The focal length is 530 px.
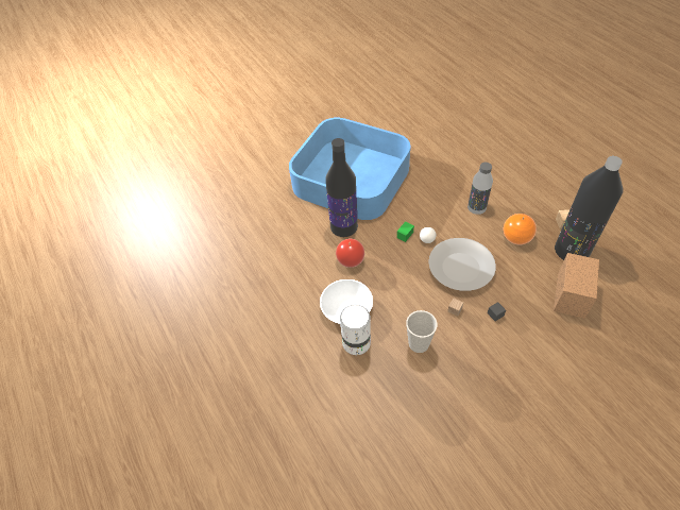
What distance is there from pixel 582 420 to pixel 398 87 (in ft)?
3.986

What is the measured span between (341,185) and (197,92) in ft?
2.876

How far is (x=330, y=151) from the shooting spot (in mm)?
1663

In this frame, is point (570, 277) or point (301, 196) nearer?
point (570, 277)

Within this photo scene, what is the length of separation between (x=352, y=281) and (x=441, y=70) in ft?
3.186

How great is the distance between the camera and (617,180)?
1161 mm

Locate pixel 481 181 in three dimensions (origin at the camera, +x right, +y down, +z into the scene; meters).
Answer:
(0.368, -0.192, 1.387)

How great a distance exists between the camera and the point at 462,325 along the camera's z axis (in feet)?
4.167

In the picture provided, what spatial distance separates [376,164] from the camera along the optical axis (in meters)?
1.617

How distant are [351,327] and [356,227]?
0.388 metres

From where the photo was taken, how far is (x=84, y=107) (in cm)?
187.3

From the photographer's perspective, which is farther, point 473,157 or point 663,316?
point 473,157

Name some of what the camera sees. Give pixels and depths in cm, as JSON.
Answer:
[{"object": "bottle", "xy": [591, 210], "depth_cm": 121.2}, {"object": "bowl", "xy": [343, 298], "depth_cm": 133.1}, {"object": "cup", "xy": [421, 327], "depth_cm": 123.5}]

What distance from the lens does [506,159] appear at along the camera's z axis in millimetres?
1603

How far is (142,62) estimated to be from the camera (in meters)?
2.028

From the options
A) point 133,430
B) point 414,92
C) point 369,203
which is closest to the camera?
point 133,430

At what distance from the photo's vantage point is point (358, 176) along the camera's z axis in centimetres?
158.8

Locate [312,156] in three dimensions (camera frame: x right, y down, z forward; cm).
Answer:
(-8.3, -30.0, 163.3)
